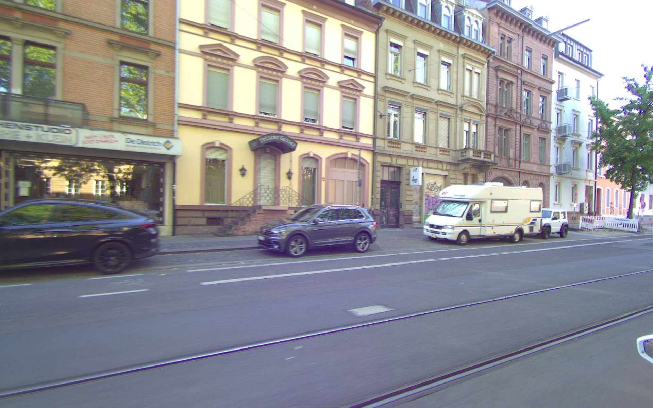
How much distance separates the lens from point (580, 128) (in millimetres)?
34442

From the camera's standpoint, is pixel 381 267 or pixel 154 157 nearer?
pixel 381 267

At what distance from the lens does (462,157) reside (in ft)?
76.7

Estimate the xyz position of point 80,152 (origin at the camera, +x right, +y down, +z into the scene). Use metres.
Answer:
(-9.49, -2.00, 12.80)

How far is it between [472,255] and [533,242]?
265 inches

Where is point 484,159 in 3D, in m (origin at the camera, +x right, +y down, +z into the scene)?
(11.10, -3.24, 23.92)

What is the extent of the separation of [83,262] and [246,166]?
30.1 ft

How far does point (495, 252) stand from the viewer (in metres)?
11.8

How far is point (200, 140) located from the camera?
1514 centimetres

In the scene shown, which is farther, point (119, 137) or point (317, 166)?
point (317, 166)

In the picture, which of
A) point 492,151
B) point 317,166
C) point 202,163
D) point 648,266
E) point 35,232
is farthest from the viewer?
point 492,151

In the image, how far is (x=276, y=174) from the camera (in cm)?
1711

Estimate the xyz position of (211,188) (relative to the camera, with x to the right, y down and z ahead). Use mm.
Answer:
(-5648, -824, 16046)

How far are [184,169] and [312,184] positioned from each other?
268 inches

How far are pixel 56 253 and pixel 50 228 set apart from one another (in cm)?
54

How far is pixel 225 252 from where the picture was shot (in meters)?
11.0

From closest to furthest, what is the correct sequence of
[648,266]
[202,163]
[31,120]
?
1. [648,266]
2. [31,120]
3. [202,163]

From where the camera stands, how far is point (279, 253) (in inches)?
435

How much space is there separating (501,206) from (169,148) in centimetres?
1531

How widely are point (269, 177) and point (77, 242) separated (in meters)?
10.1

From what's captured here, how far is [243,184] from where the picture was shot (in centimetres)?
1620

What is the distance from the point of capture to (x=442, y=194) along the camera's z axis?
1657cm

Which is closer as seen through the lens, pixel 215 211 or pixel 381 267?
pixel 381 267
